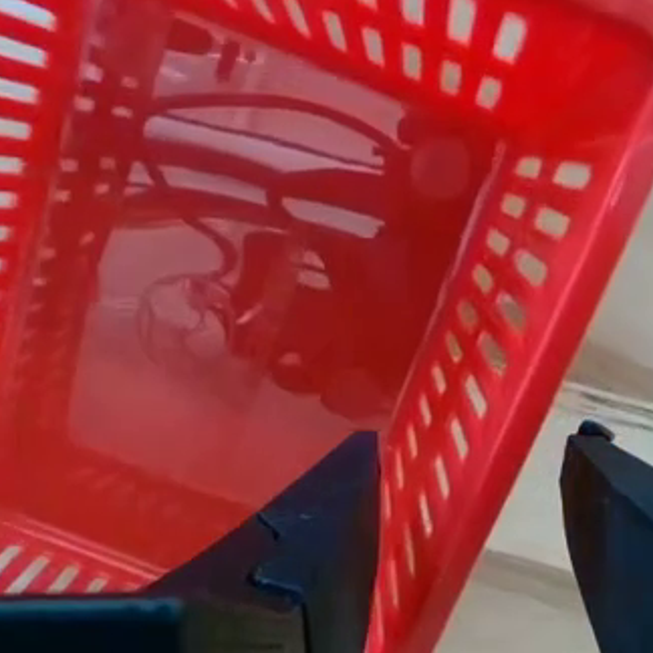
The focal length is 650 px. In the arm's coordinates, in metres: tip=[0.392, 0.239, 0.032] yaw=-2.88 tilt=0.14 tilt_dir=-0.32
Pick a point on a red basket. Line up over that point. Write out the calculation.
Red basket: at (192, 222)
Going straight down, the gripper lands at: (478, 390)
Gap right in the picture ~ -0.060 m
Gap up in the picture ~ 0.035 m
Picture right, in the arm's axes = (cos(yaw), sin(yaw)) = (cos(-2.88), sin(-2.88)) = (-0.966, -0.259)
Picture up, in the arm's axes = (-sin(yaw), cos(yaw)) = (0.259, -0.966)
Move = gap right * picture right + gap up * picture up = -0.060 * (-0.966, -0.259) + 0.035 * (0.259, -0.966) = (0.067, -0.018) m
New position = tip + move = (0.392, 0.239) + (0.067, -0.018) = (0.459, 0.221) m
Distance to move = sqrt(0.067**2 + (-0.018)**2) = 0.069 m
Lined up already (within 0.02 m)? 0.069 >= 0.02, so no
